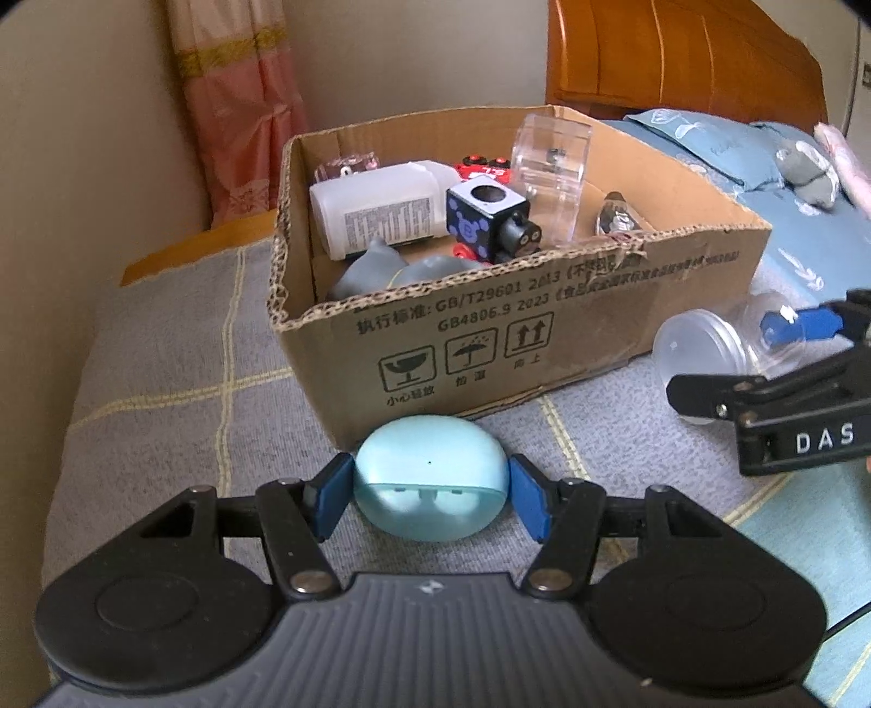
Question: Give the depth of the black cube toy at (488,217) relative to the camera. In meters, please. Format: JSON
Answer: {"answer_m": 0.179}

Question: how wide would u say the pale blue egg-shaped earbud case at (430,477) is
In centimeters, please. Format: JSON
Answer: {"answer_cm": 5.3}

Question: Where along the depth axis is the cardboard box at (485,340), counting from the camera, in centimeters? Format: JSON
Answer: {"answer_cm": 14.6}

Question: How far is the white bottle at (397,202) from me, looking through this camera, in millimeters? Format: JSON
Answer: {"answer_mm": 208}

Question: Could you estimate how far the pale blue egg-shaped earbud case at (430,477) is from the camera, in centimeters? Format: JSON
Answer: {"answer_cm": 13.0}

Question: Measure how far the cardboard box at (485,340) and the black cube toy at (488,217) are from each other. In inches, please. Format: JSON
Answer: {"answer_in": 2.7}

